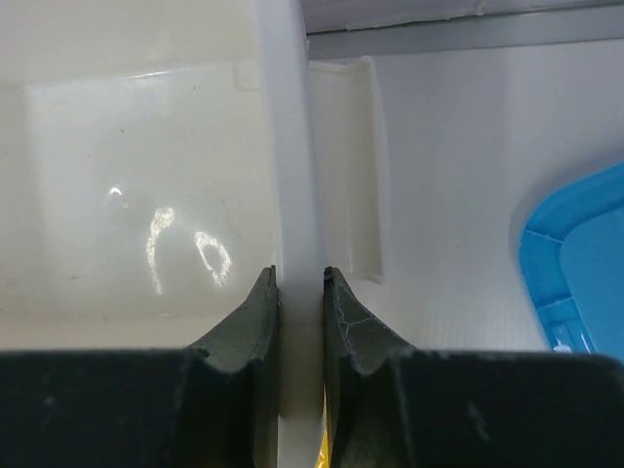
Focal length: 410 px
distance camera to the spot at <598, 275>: 23.4 cm.
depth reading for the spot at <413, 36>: 28.2 cm.
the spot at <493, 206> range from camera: 26.2 cm.
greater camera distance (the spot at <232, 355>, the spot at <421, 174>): The spot at <421, 174>.
